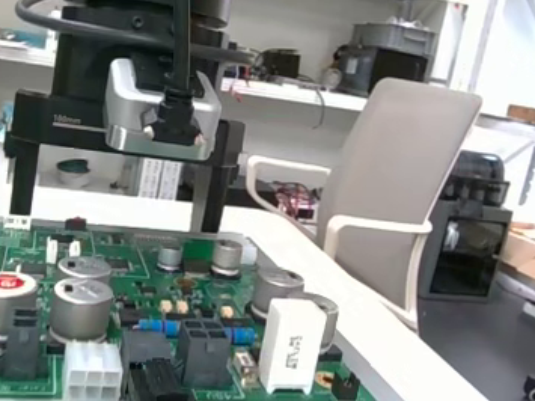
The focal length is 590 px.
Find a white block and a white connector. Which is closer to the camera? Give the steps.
White block: pixel (293, 338), depth ≈ 18.0 cm
White connector: pixel (85, 371), depth ≈ 16.0 cm
Compare the depths: 16.0 < 18.0
Closer: white connector
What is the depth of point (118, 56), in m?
0.290
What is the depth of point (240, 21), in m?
3.028
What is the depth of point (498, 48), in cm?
315.2
